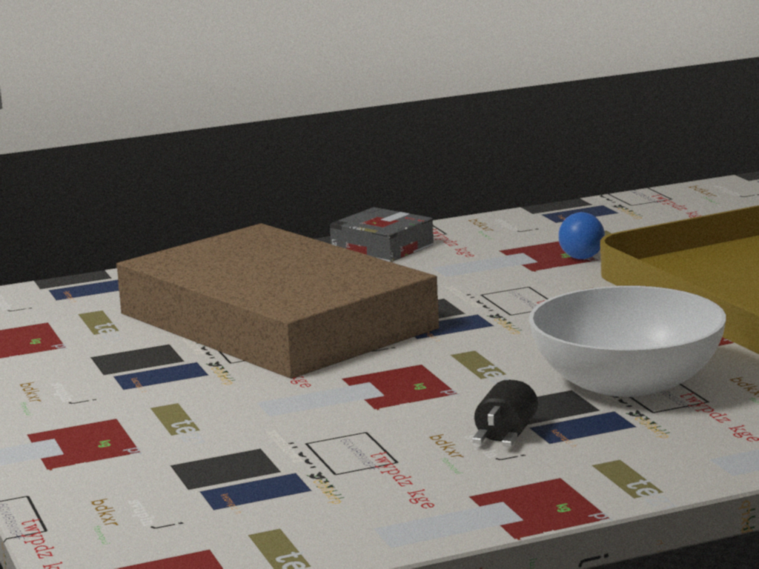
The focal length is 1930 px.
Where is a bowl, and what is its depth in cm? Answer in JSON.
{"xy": [627, 329], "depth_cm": 152.7}
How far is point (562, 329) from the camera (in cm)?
151.3
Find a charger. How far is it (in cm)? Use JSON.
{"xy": [505, 412], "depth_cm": 136.7}
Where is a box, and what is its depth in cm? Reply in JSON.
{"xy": [383, 233], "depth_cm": 179.0}
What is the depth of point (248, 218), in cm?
531.4
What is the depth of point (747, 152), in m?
5.77
